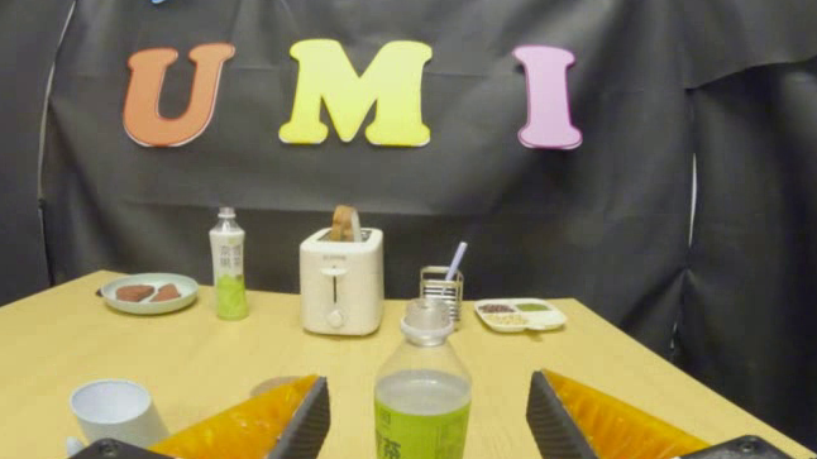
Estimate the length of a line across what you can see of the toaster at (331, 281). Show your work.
True size ~ 13.1 cm
Endpoints: (300, 281), (383, 281)
Size in pixels = 383 - 300 = 83 px
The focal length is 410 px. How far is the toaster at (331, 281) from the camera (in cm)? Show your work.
Distance from the camera = focal length * true size / size in pixels = 410 * 13.1 / 83 = 64.7 cm
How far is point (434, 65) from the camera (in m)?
0.921
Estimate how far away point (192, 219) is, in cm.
84.5
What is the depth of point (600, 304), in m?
0.947
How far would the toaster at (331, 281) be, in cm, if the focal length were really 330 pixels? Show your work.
Distance from the camera = focal length * true size / size in pixels = 330 * 13.1 / 83 = 52.1 cm
